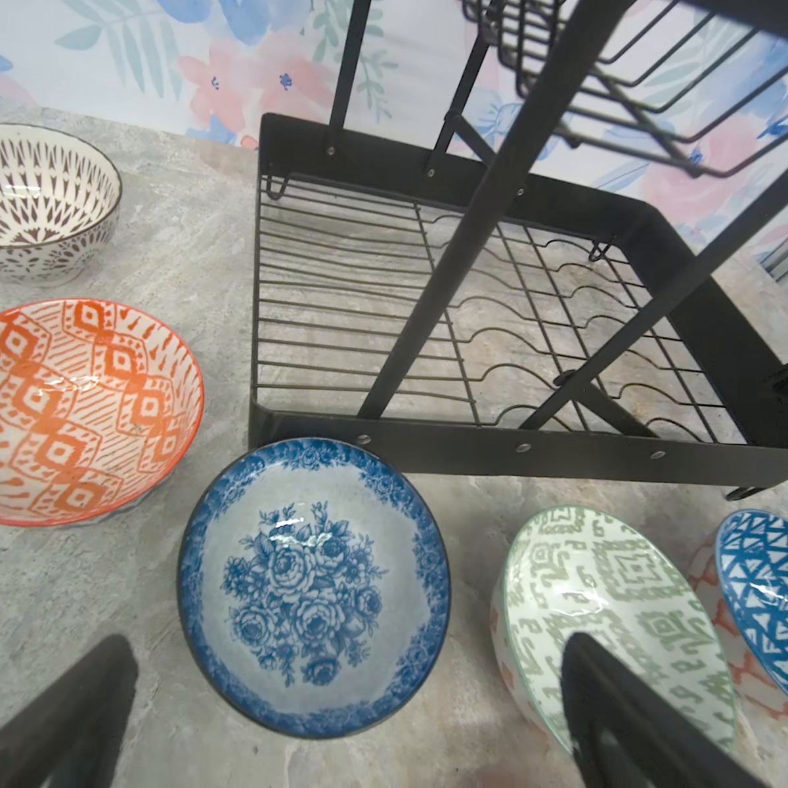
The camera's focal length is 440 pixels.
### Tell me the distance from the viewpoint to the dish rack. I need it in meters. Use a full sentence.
The dish rack is at a depth of 0.172 meters.

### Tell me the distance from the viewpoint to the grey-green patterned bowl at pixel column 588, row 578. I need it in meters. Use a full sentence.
The grey-green patterned bowl at pixel column 588, row 578 is at a depth of 0.261 meters.

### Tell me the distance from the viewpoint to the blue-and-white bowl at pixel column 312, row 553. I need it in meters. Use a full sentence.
The blue-and-white bowl at pixel column 312, row 553 is at a depth of 0.241 meters.

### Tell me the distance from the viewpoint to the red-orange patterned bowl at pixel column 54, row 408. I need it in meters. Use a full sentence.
The red-orange patterned bowl at pixel column 54, row 408 is at a depth of 0.243 meters.

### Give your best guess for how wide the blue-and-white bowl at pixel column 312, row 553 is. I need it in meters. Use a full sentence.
The real-world width of the blue-and-white bowl at pixel column 312, row 553 is close to 0.118 meters.

